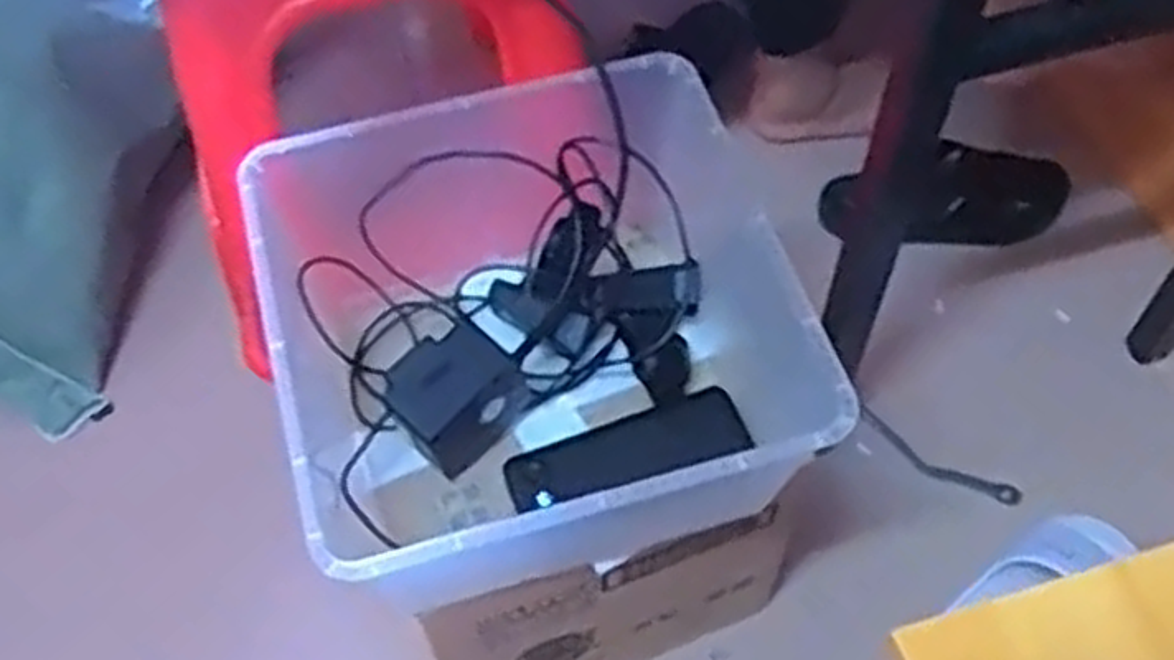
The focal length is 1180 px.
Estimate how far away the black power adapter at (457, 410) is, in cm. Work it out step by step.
Edges: (416, 446), (511, 356)
Actual size ≈ 8.4 cm
Size in pixels = sqrt((511 - 416)^2 + (446 - 356)^2) = 131 px
Depth = focal length * actual size / size in pixels = 1180 * 8.4 / 131 = 75.7 cm
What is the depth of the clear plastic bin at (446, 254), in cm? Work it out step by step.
Edges: (278, 406), (797, 277)
Actual size ≈ 34.0 cm
Size in pixels = sqrt((797 - 278)^2 + (406 - 277)^2) = 535 px
Depth = focal length * actual size / size in pixels = 1180 * 34.0 / 535 = 75.0 cm
